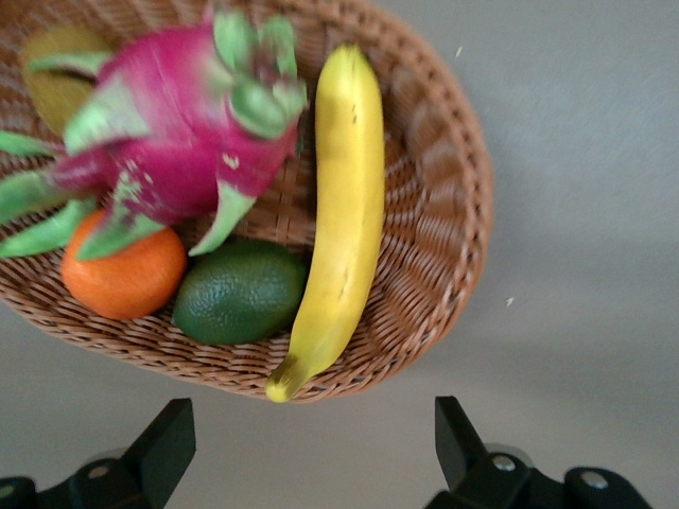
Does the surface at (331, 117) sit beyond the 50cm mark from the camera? No
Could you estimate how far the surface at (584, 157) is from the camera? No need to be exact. 28cm
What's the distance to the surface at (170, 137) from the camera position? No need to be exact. 19cm
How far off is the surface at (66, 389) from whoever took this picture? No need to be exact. 36cm
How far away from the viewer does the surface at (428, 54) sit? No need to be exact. 21cm
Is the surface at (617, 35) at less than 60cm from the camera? Yes
